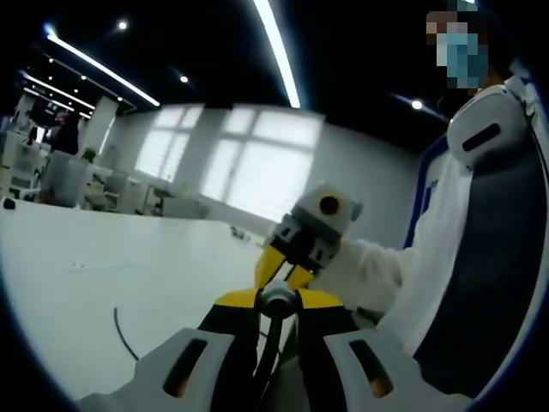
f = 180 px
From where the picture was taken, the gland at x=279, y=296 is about 9.6 centimetres away.
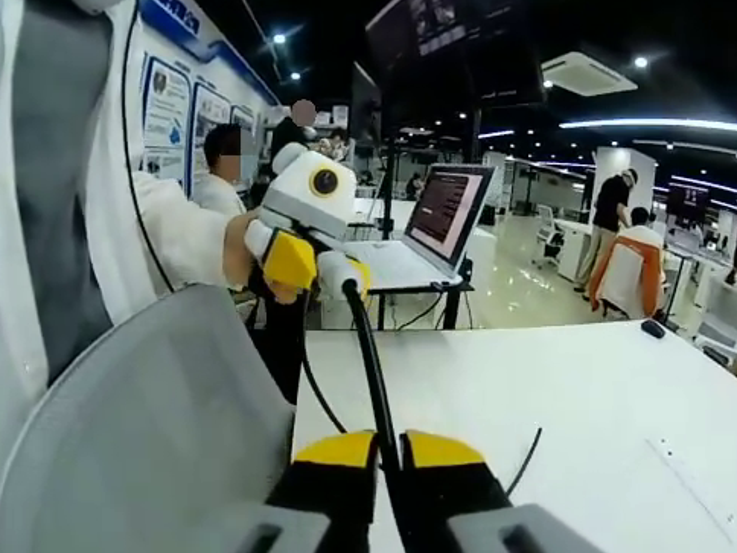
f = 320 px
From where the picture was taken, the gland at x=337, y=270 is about 16.4 centimetres away.
